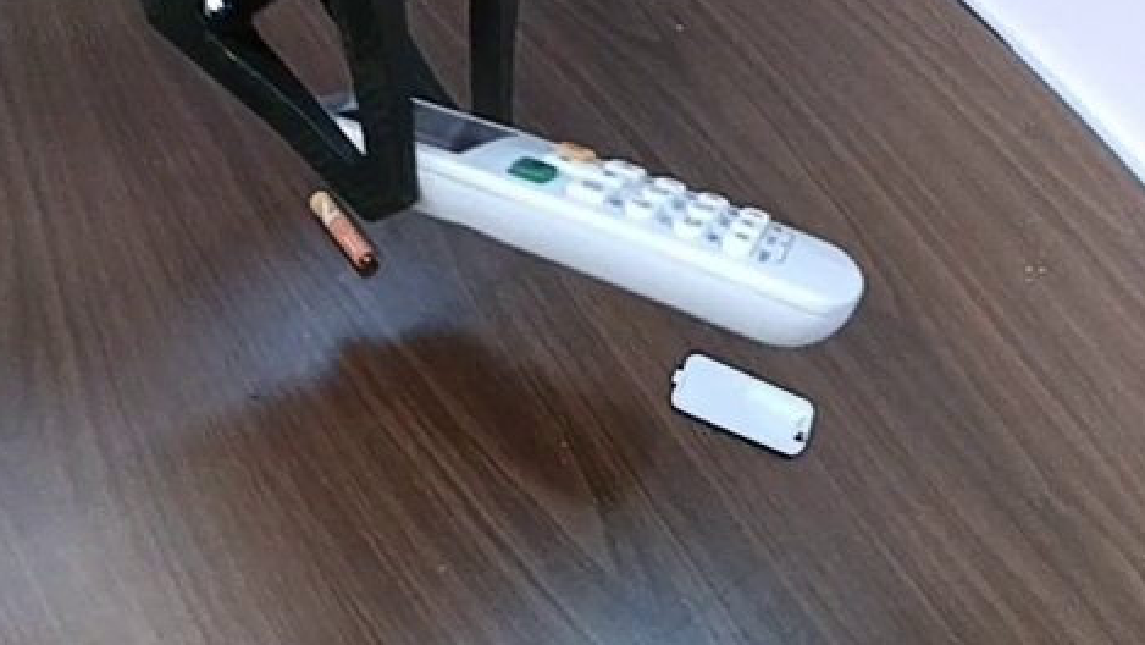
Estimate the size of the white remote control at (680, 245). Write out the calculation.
True size ≈ 10.3 cm
Opposite edges: (418, 144), (853, 312)
Size in pixels = √((853 − 418)² + (312 − 144)²) = 466 px
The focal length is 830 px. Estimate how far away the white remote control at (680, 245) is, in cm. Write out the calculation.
Depth = focal length × true size / size in pixels = 830 × 10.3 / 466 = 18.3 cm
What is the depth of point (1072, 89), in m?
0.489
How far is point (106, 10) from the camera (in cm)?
43.0
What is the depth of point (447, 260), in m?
0.372
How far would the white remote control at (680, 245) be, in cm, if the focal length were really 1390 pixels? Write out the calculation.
Depth = focal length × true size / size in pixels = 1390 × 10.3 / 466 = 30.7 cm
